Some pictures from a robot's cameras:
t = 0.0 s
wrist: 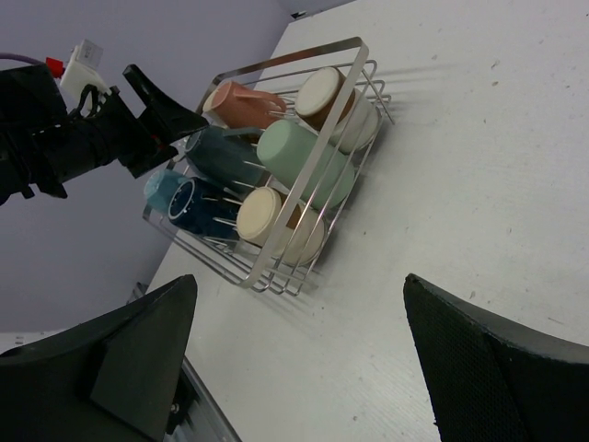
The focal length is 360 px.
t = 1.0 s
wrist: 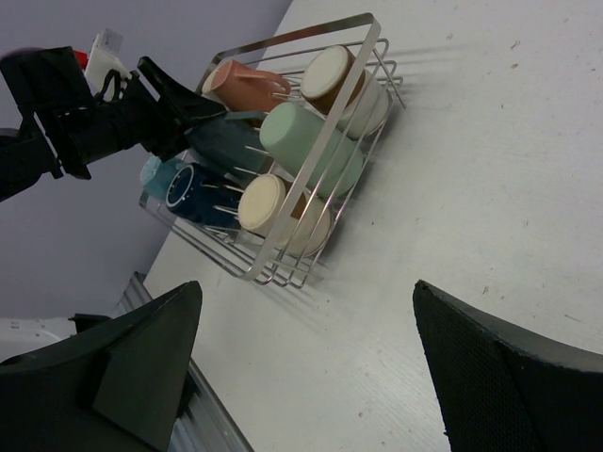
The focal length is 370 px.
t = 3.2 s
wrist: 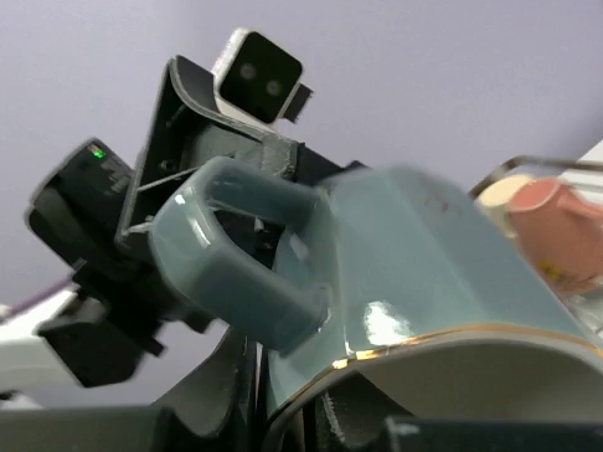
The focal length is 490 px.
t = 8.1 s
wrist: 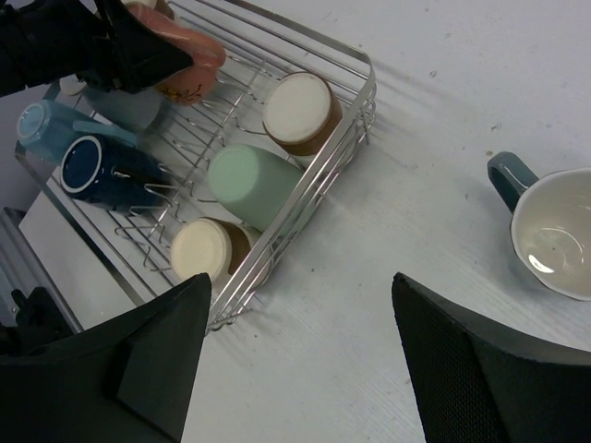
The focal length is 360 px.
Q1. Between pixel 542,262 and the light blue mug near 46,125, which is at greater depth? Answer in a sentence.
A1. Measured from the camera, the farther of pixel 542,262 and the light blue mug near 46,125 is the light blue mug near 46,125.

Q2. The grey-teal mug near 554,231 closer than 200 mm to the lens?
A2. no

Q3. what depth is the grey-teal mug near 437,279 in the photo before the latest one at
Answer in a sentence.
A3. Looking through the camera, the grey-teal mug near 437,279 in the photo before the latest one is about 108 mm away.

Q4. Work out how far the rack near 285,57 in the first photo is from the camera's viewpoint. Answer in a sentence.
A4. The camera is separated from the rack near 285,57 in the first photo by 525 mm.

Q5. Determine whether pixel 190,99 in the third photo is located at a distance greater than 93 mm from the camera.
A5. yes

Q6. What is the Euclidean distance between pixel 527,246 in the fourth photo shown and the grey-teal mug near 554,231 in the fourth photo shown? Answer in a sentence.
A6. Pixel 527,246 in the fourth photo shown and the grey-teal mug near 554,231 in the fourth photo shown sit about 25 mm from each other.

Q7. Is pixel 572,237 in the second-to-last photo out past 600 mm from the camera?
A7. no

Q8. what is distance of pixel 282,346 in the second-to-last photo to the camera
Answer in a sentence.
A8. Measured from the camera, pixel 282,346 in the second-to-last photo is 105 mm away.

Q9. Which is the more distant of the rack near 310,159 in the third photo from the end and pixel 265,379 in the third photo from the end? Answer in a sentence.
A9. For the rack near 310,159 in the third photo from the end versus pixel 265,379 in the third photo from the end, the deeper object is pixel 265,379 in the third photo from the end.

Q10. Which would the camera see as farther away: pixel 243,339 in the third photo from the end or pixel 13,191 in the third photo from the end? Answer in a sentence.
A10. Comparing how far pixel 243,339 in the third photo from the end and pixel 13,191 in the third photo from the end are from the camera, the farther is pixel 243,339 in the third photo from the end.

